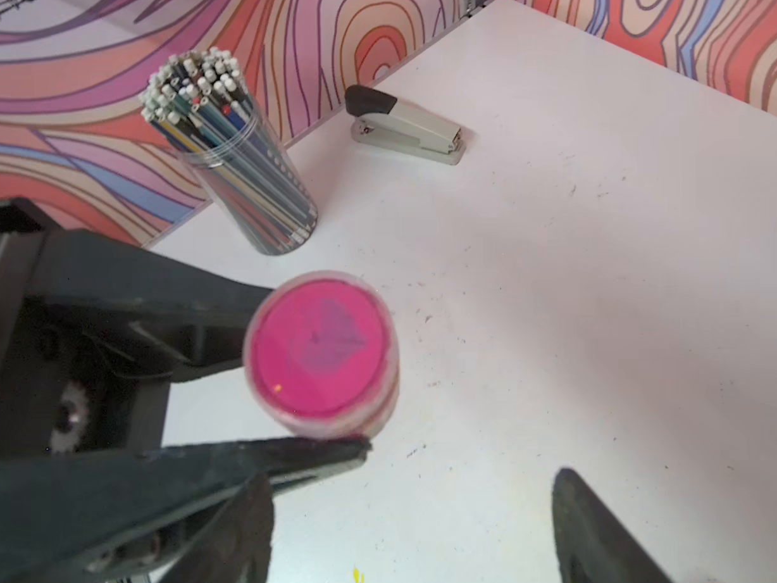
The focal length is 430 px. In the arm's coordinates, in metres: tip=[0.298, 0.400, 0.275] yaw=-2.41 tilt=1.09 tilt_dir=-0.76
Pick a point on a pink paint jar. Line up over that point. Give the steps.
Pink paint jar: at (319, 301)
Going straight down, the gripper lands at: (471, 551)
Offset right in the picture ≈ -0.020 m
Offset up in the picture ≈ 0.034 m
Picture right, in the arm's axes = (cos(yaw), sin(yaw)) = (cos(-2.41), sin(-2.41)) = (-0.744, -0.668)
Picture up, in the arm's axes = (-sin(yaw), cos(yaw)) = (0.668, -0.744)
Move = offset right * picture right + offset up * picture up = -0.020 * (-0.744, -0.668) + 0.034 * (0.668, -0.744) = (0.038, -0.012) m
Target = tip + move = (0.298, 0.400) + (0.038, -0.012) = (0.336, 0.388) m
Length of the move = sqrt(0.038^2 + (-0.012)^2) = 0.040 m
Lined up already (within 0.02 m)? 0.040 >= 0.02, so no
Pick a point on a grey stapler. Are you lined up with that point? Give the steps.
Grey stapler: at (395, 124)
Going straight down, the gripper lands at: (471, 551)
Offset right in the picture ≈ -0.058 m
Offset up in the picture ≈ 0.386 m
Picture right, in the arm's axes = (cos(yaw), sin(yaw)) = (cos(-2.41), sin(-2.41)) = (-0.744, -0.668)
Picture up, in the arm's axes = (-sin(yaw), cos(yaw)) = (0.668, -0.744)
Move = offset right * picture right + offset up * picture up = -0.058 * (-0.744, -0.668) + 0.386 * (0.668, -0.744) = (0.301, -0.248) m
Target = tip + move = (0.298, 0.400) + (0.301, -0.248) = (0.599, 0.152) m
Length of the move = sqrt(0.301^2 + (-0.248)^2) = 0.390 m
Lined up (within 0.02 m)? 0.390 >= 0.02, so no
